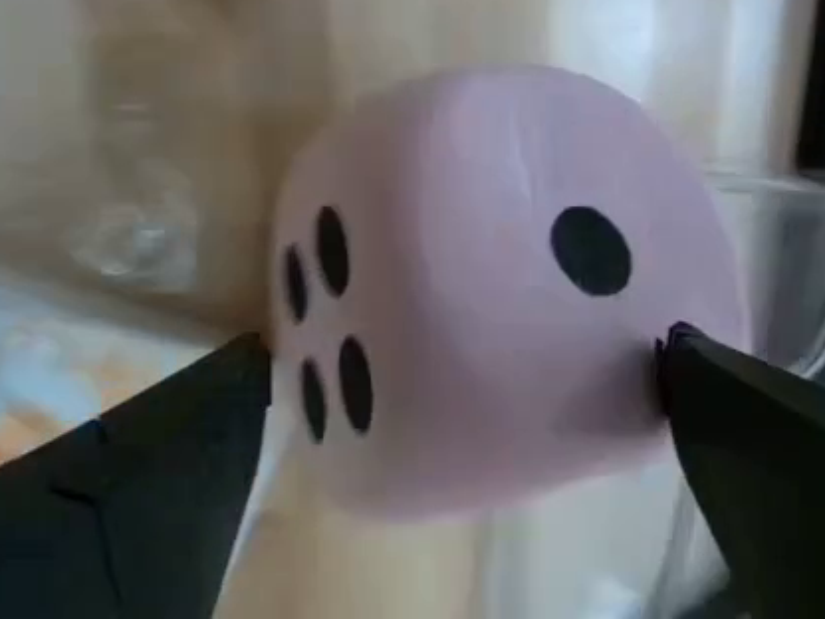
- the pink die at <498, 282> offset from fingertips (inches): 0.1 to the right / 0.7 up / 0.3 back
